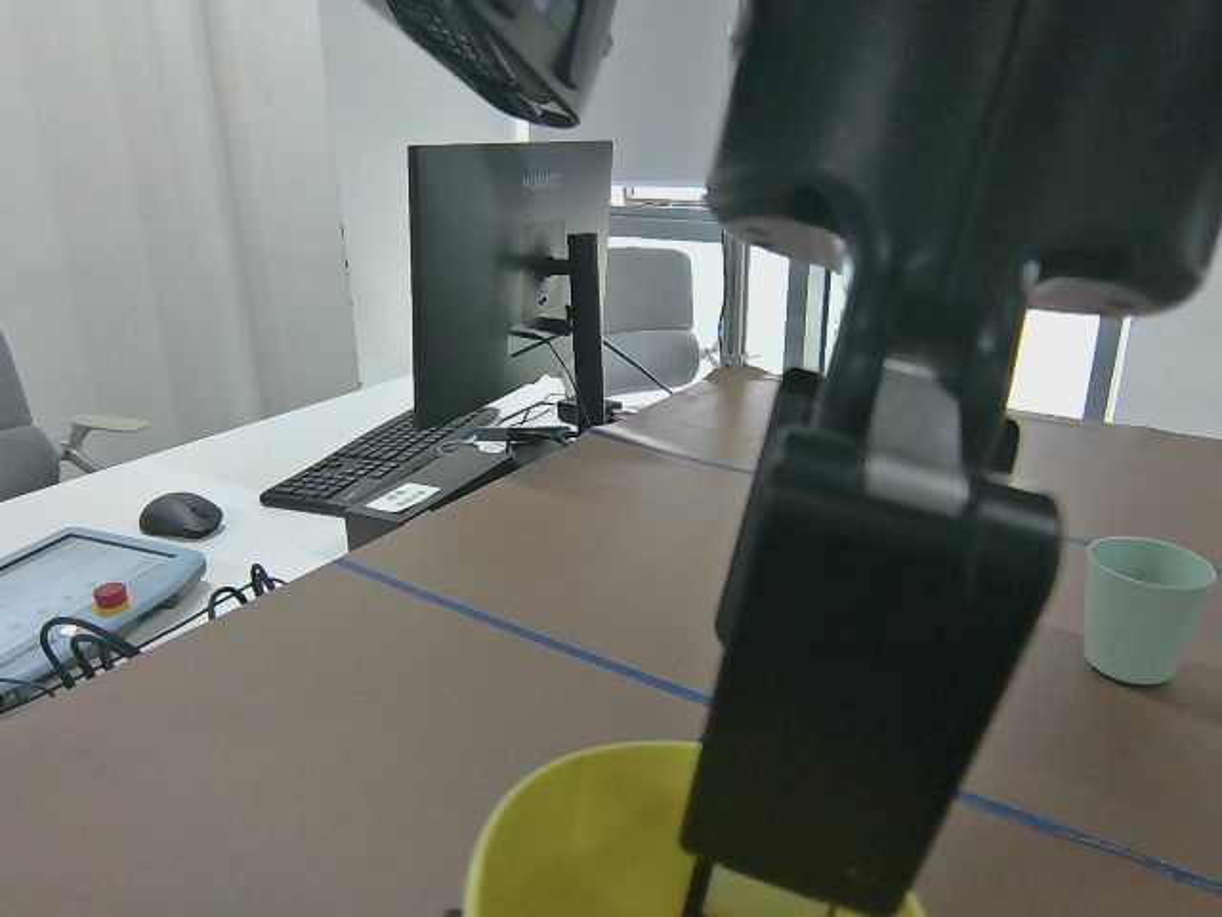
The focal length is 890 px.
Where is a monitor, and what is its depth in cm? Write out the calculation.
Location: (493, 209)
Endpoints: (508, 143), (513, 388)
Span in pixels = sqrt((513 - 508)^2 + (388 - 143)^2) = 245 px
Physical span: about 31.4 cm
Distance = focal length * physical span / span in pixels = 890 * 31.4 / 245 = 114.1 cm
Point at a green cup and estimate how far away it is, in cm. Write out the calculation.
Location: (1148, 587)
Endpoints: (1144, 685), (1153, 542)
Span in pixels = sqrt((1153 - 1144)^2 + (685 - 542)^2) = 143 px
Physical span: about 10.0 cm
Distance = focal length * physical span / span in pixels = 890 * 10.0 / 143 = 62.2 cm
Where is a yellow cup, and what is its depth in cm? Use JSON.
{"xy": [583, 839], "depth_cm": 17.3}
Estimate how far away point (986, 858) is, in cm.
47.4
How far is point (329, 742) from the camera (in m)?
0.57
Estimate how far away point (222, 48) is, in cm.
223.9
